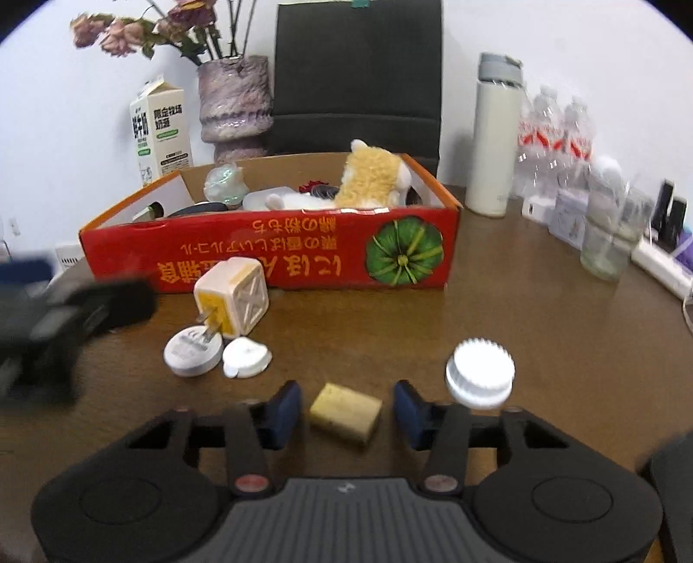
Compare the surface at (322, 97) with the surface at (475, 364): which one is closer to the camera? Use a full sentence.
Answer:
Looking at the surface at (322, 97) and the surface at (475, 364), the camera sits closer to the surface at (475, 364).
Compare the surface at (458, 214) with the surface at (225, 91): which one is closer to the camera? Use a full sentence.
Answer:
Looking at the surface at (458, 214) and the surface at (225, 91), the camera sits closer to the surface at (458, 214).
Compare the surface at (486, 120) with the surface at (601, 372): which one is closer to the camera? Use a full sentence.
Answer:
Looking at the surface at (486, 120) and the surface at (601, 372), the camera sits closer to the surface at (601, 372).
how far away is the surface at (480, 144) from the camera in this shot
Use millimetres. Use a full sentence.
Answer:
From the viewpoint of this photo, the surface at (480, 144) is 368mm away.
The surface at (475, 364) and the surface at (225, 91): distance, in millimetres? Use a full sentence.
Answer:
The 3D distance between the surface at (475, 364) and the surface at (225, 91) comes to 512mm.
